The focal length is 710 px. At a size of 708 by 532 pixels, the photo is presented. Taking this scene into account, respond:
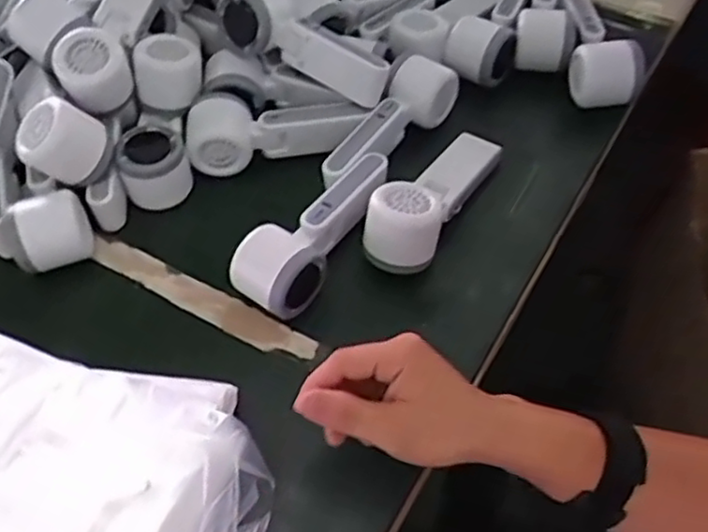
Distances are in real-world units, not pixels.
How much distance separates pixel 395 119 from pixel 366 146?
0.044 metres

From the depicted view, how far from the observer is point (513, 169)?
629 millimetres

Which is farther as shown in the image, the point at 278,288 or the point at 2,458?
the point at 278,288

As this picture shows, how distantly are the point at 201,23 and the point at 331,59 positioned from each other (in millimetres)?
174

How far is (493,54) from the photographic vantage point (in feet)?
2.282

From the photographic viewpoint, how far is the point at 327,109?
2.087 ft

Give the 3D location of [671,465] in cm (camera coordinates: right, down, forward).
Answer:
(20.6, 13.0, 46.1)

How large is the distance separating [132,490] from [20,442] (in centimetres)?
8.2

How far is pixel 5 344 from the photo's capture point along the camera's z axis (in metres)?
0.481

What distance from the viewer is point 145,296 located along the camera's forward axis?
574 millimetres

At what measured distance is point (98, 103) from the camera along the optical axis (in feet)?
1.994

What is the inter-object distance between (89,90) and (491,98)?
0.367m

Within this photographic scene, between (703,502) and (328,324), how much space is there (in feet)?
1.002

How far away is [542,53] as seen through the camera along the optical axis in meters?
0.704

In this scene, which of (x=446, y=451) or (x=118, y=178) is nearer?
(x=446, y=451)

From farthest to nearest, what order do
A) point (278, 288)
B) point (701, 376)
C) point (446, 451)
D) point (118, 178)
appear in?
point (701, 376) > point (118, 178) > point (278, 288) > point (446, 451)

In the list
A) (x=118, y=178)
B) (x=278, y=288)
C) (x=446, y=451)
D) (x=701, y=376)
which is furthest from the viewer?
(x=701, y=376)

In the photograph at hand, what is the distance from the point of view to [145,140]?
599 mm

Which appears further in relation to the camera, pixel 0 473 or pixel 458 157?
pixel 458 157

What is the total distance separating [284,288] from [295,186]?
0.556 ft

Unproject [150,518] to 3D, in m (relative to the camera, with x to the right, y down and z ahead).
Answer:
(-0.119, 0.147, 0.412)

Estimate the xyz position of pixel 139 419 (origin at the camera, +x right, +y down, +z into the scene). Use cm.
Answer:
(-13.4, 9.6, 44.2)

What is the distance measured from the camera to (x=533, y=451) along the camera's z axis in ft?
1.396
